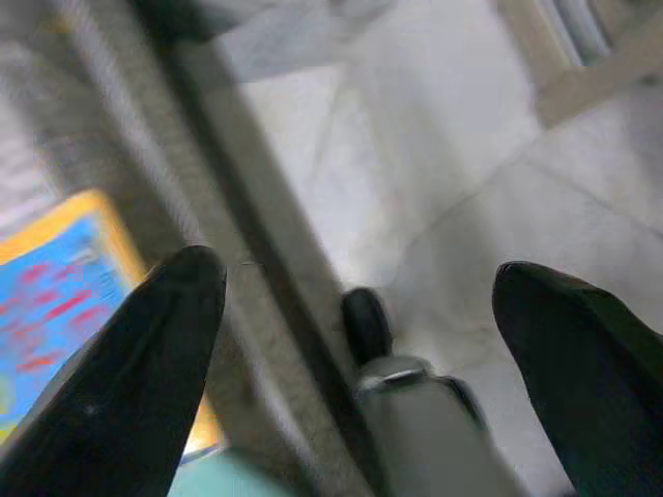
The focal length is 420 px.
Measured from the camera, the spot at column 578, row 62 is 60.0 cm away.
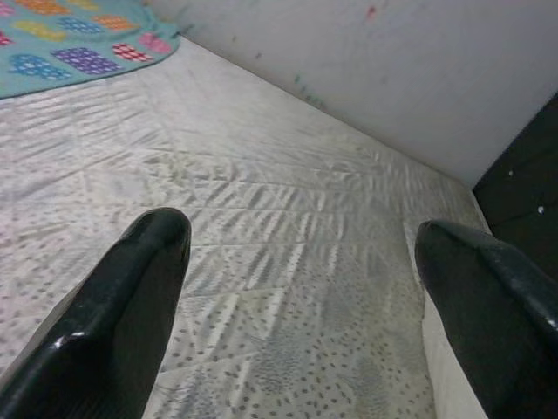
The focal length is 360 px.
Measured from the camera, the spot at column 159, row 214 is 9.2 cm away.
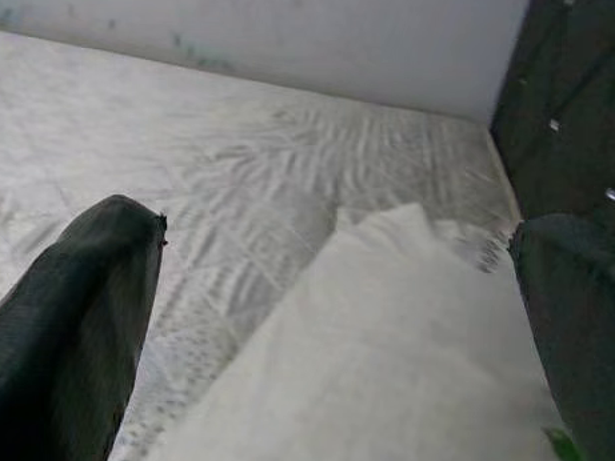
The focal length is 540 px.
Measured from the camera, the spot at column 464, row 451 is 37.0 cm away.
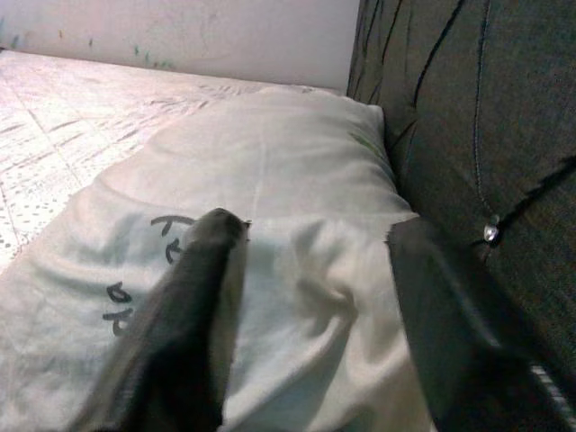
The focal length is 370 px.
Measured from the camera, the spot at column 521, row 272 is 19.8 cm away.
